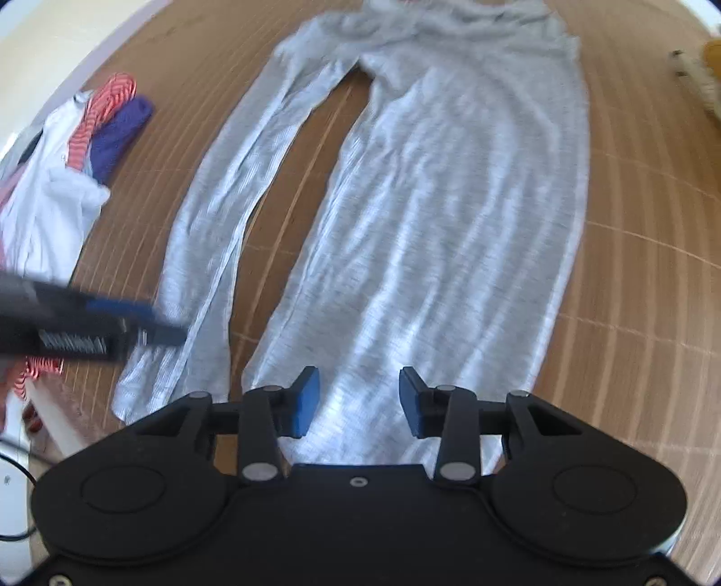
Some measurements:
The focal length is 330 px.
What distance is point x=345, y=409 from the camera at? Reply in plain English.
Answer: The estimated depth of point x=345, y=409 from the camera is 0.190 metres.
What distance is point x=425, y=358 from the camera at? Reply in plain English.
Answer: The estimated depth of point x=425, y=358 from the camera is 0.191 metres.
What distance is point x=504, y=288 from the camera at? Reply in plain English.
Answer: The estimated depth of point x=504, y=288 from the camera is 0.195 metres.
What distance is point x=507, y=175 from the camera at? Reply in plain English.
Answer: The estimated depth of point x=507, y=175 from the camera is 0.211 metres.
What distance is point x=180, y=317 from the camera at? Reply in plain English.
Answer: The estimated depth of point x=180, y=317 from the camera is 0.229 metres.
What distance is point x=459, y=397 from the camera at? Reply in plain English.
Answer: The estimated depth of point x=459, y=397 from the camera is 0.090 metres.
